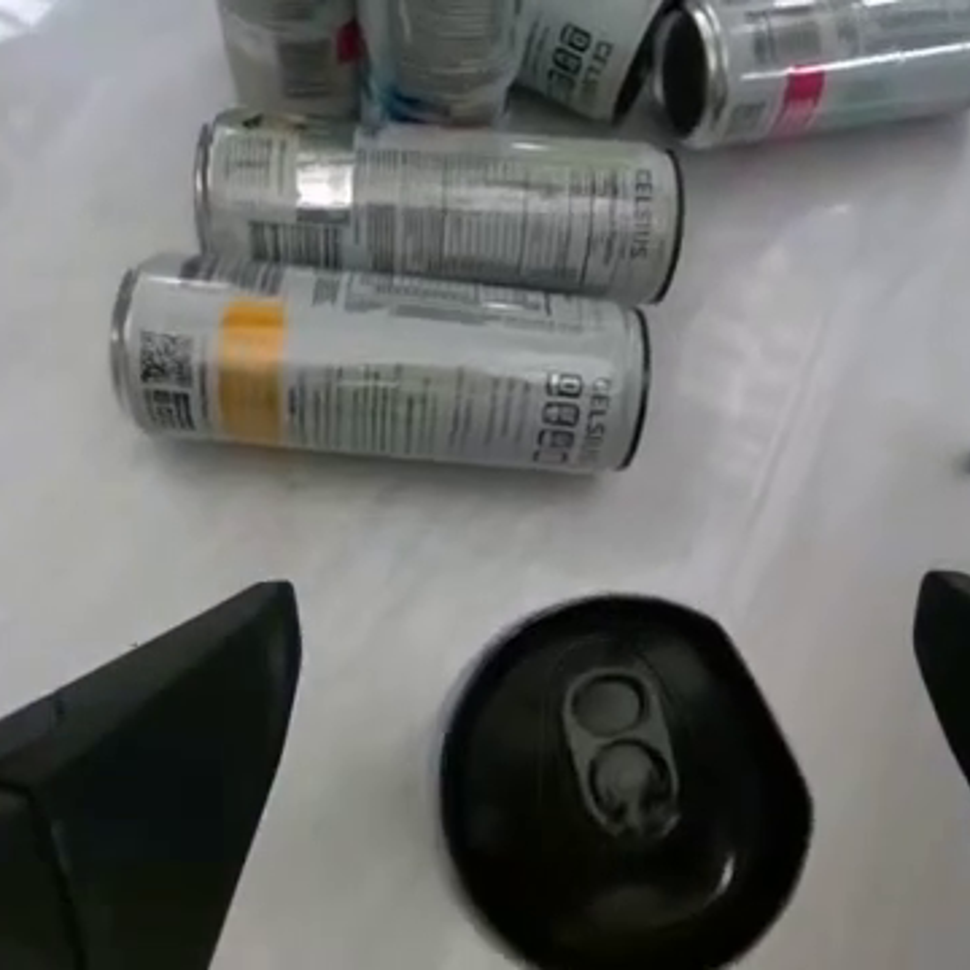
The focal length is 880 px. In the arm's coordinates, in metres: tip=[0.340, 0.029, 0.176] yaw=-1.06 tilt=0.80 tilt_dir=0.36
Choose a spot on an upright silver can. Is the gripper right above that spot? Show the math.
Upright silver can: at (621, 782)
Spot straight below the gripper: (574, 667)
Error right in the picture ~ 0.006 m
Error up in the picture ~ -0.016 m
Picture right, in the arm's axes = (cos(yaw), sin(yaw)) = (cos(-1.06), sin(-1.06)) = (0.489, -0.872)
Picture up, in the arm's axes = (-sin(yaw), cos(yaw)) = (0.872, 0.489)
Move = error right * picture right + error up * picture up = 0.006 * (0.489, -0.872) + (-0.016) * (0.872, 0.489) = (-0.011, -0.013) m
New position = tip + move = (0.340, 0.029) + (-0.011, -0.013) = (0.329, 0.016) m
Distance to move = sqrt((-0.011)**2 + (-0.013)**2) = 0.017 m
Lined up (within 0.02 m)? 0.017 < 0.02, so yes
